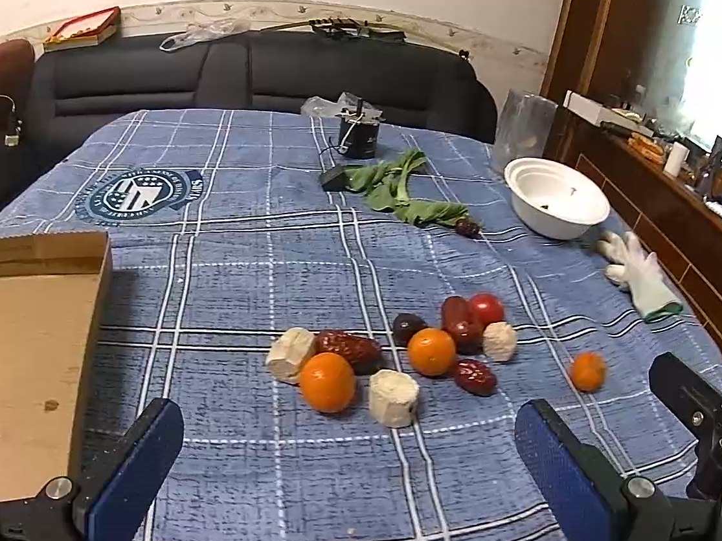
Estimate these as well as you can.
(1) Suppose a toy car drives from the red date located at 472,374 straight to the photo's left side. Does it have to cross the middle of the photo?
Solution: Yes.
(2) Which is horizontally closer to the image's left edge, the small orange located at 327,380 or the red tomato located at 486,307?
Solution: The small orange.
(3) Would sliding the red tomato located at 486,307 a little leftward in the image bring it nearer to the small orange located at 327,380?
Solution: Yes.
